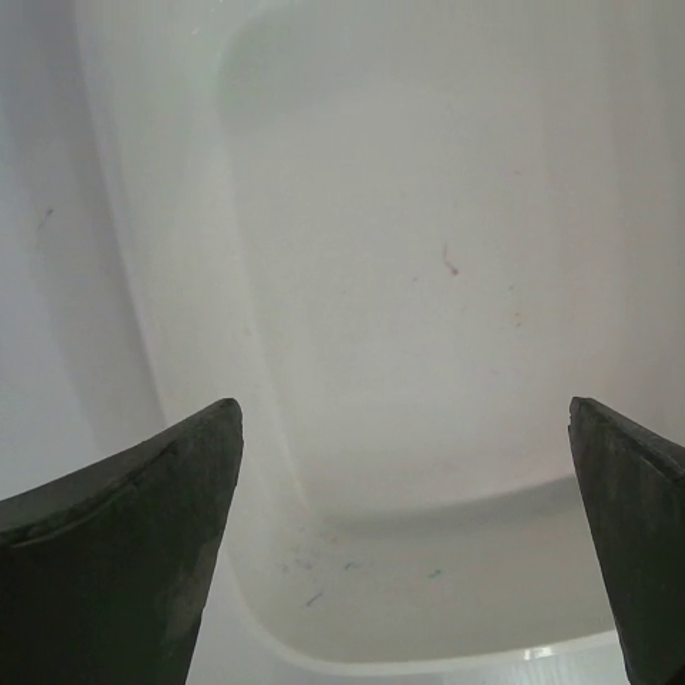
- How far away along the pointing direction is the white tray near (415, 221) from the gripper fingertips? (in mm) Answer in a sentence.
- Along the tool axis, the white tray sits beyond the tool tip by 162 mm.
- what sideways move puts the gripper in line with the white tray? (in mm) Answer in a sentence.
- Centering the tool tip on the white tray calls for a sideways translation of 5 mm right.
